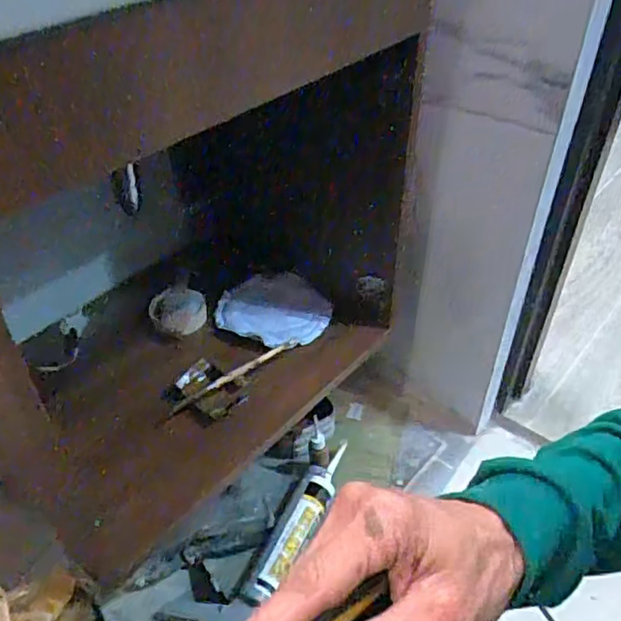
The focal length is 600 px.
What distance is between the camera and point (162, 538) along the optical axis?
2.930 ft

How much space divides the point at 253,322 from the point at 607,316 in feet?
2.591

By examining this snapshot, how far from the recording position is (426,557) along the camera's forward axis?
259 millimetres

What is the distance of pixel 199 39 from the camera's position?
0.551 metres

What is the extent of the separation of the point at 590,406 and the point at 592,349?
0.410 feet

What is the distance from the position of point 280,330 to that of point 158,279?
0.214 meters

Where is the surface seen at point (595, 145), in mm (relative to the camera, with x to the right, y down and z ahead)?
(412, -240, 898)

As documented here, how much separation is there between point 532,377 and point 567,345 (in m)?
0.139

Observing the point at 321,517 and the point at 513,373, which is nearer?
the point at 321,517

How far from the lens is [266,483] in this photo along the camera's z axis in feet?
3.158

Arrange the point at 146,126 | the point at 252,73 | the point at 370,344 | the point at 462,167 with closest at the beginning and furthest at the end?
the point at 252,73 → the point at 146,126 → the point at 462,167 → the point at 370,344

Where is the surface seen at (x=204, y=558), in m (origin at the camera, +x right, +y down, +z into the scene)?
(-0.159, 0.371, 0.894)

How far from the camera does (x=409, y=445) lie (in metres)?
1.073

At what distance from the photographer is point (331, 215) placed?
900 mm

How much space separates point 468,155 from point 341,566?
764mm

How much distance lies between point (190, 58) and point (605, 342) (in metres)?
0.992

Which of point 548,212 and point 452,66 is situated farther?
point 548,212

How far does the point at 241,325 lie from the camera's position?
91.5 centimetres

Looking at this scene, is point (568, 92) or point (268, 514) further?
point (268, 514)

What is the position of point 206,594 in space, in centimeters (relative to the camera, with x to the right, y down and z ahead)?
(-14.8, 40.1, 84.5)

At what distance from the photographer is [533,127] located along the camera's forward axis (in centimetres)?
87.7

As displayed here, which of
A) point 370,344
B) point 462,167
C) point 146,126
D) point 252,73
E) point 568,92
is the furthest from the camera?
point 370,344

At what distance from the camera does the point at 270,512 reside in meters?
0.920
